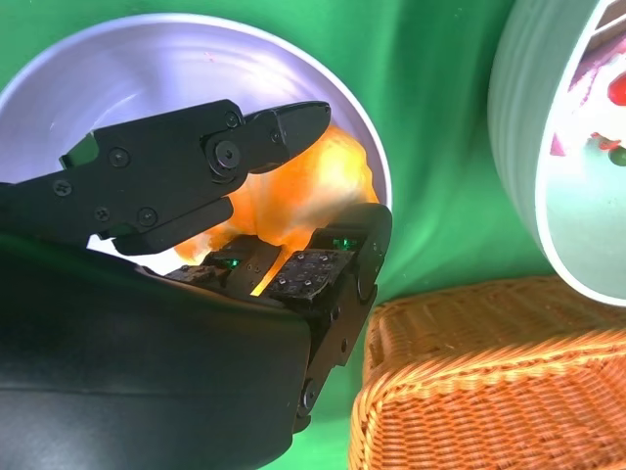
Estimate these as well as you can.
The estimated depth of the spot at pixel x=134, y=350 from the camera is 6.7 centimeters.
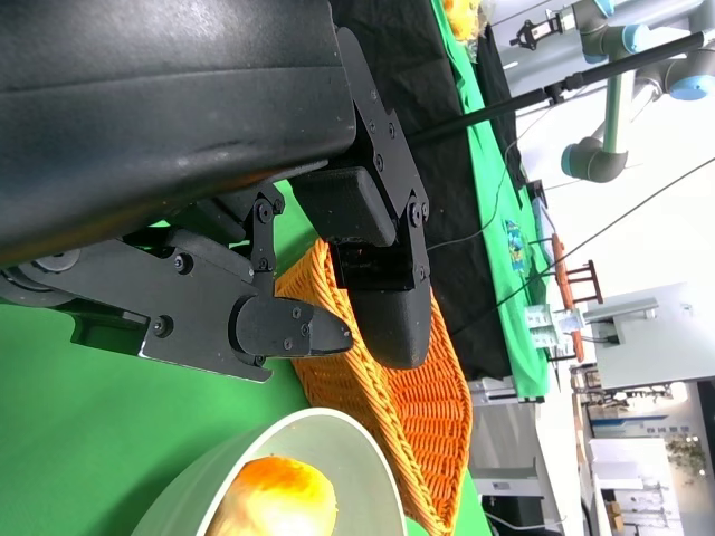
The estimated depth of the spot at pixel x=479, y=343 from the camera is 106.7 centimeters.
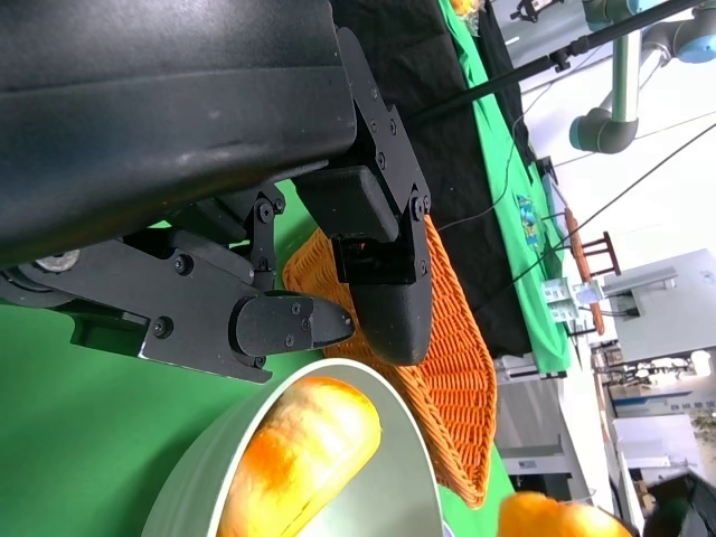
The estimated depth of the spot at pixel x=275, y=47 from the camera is 6.7 centimeters.
